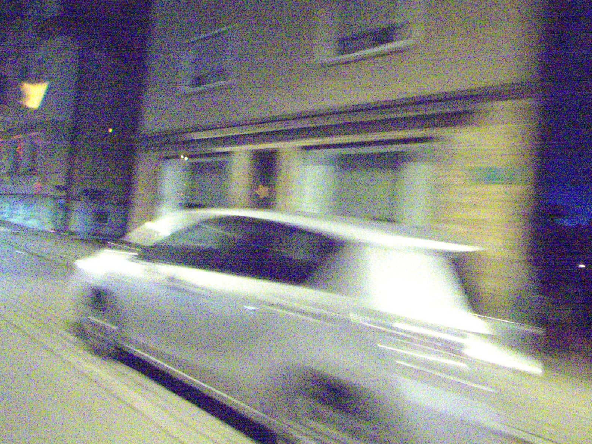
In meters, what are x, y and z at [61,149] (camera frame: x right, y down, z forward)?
(-8.86, -2.64, 14.34)

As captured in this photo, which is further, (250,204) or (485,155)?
(250,204)

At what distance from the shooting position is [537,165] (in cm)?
881

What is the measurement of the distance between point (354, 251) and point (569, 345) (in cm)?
657

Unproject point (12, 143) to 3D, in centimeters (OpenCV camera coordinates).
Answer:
(-1227, -326, 1649)

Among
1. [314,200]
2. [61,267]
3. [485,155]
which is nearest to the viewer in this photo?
[485,155]

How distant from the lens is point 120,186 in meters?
16.2

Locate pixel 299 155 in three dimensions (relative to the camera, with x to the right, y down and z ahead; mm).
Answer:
(90, -1281, 7323)

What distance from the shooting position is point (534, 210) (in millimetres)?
8774

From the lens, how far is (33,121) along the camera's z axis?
15.3 m

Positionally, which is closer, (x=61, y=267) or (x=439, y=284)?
(x=439, y=284)

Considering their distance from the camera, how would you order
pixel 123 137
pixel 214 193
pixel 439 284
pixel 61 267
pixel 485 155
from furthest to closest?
pixel 123 137 → pixel 214 193 → pixel 61 267 → pixel 485 155 → pixel 439 284

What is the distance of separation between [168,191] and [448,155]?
7497 millimetres

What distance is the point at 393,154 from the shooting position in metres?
6.75

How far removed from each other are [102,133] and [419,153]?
45.7 feet

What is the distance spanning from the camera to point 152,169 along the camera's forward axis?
33.4 feet

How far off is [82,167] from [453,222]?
14629 millimetres

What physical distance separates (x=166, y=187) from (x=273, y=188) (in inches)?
131

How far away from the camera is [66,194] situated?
14.6 metres

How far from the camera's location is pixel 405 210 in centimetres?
653

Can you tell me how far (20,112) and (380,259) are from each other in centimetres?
1930

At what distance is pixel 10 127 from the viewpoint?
1684 centimetres
